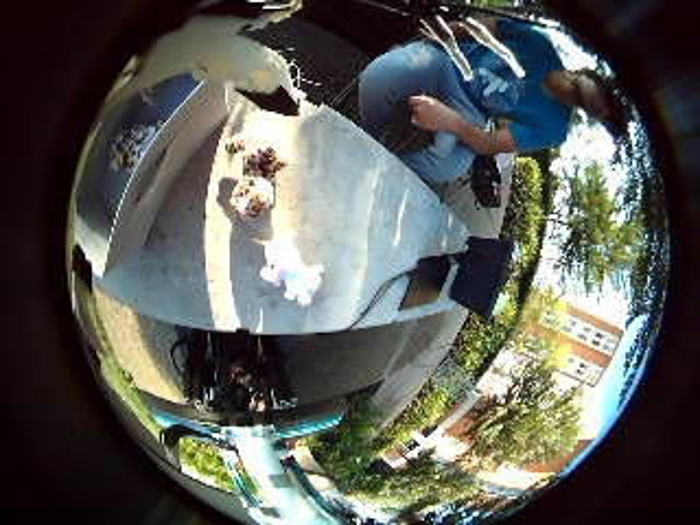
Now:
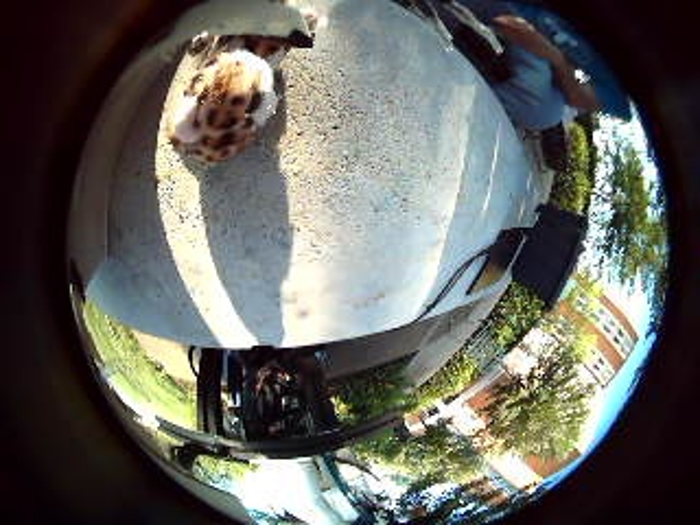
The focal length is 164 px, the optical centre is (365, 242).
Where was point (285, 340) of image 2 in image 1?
[259, 325]
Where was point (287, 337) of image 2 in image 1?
[260, 324]
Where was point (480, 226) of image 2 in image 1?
[395, 256]
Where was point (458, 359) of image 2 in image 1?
[428, 390]
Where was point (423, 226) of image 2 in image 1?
[345, 254]
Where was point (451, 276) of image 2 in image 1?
[376, 291]
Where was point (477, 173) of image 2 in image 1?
[385, 222]
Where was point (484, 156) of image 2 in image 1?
[391, 210]
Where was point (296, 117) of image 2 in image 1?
[279, 200]
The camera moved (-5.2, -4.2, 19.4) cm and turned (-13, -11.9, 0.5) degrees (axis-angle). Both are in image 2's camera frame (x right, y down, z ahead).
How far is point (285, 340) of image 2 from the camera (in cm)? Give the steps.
Same point in image 1: (259, 325)
Lens distortion: too large to triangulate
Depth ≈ 24.2 cm
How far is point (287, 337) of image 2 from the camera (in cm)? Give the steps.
Same point in image 1: (260, 324)
Lens distortion: too large to triangulate
Depth ≈ 24.1 cm
